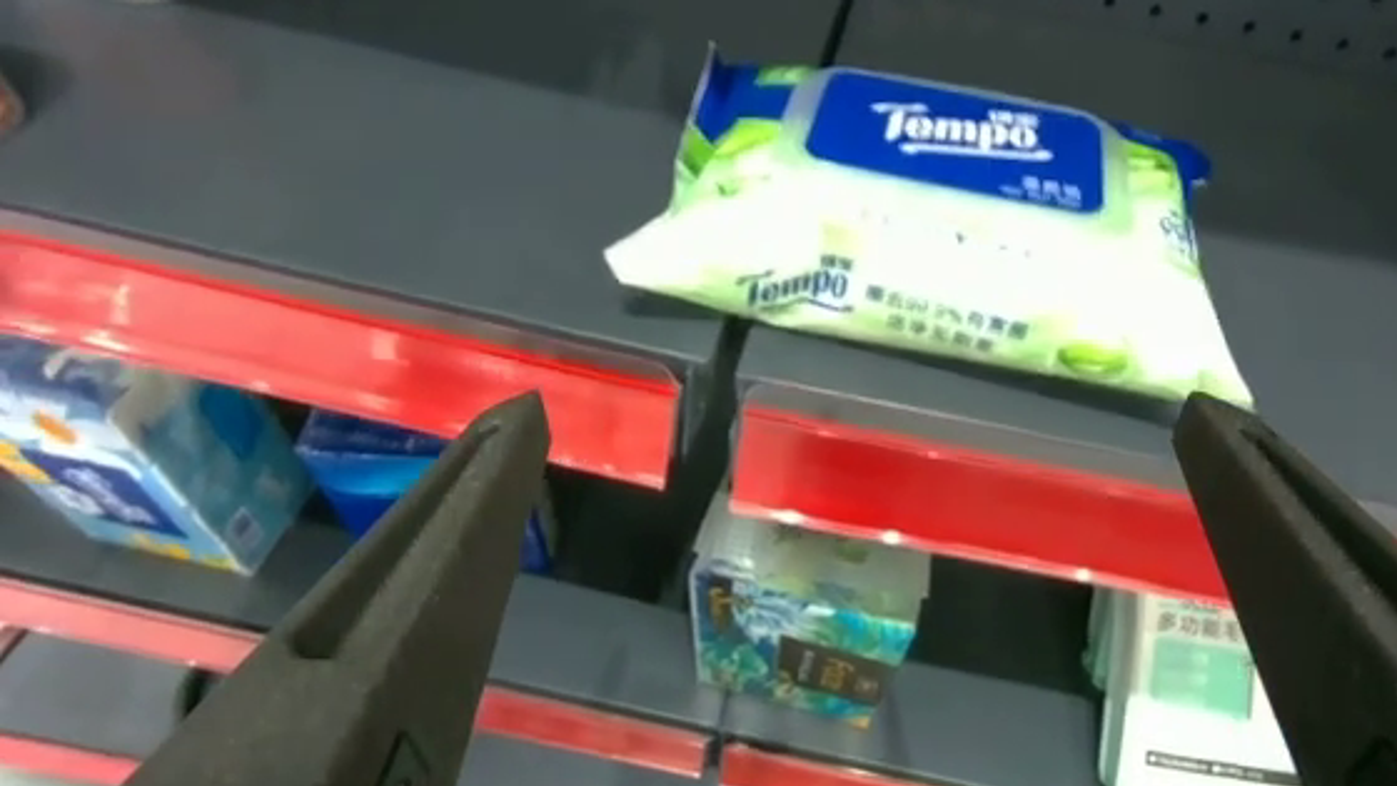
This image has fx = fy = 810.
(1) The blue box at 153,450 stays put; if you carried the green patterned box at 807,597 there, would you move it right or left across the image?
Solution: left
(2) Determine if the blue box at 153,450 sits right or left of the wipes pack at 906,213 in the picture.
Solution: left
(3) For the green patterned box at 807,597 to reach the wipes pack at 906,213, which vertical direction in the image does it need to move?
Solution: up
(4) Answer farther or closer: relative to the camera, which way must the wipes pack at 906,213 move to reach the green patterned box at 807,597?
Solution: farther
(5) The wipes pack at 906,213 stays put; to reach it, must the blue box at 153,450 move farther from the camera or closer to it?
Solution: closer
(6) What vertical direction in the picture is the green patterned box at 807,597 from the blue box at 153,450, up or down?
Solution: down
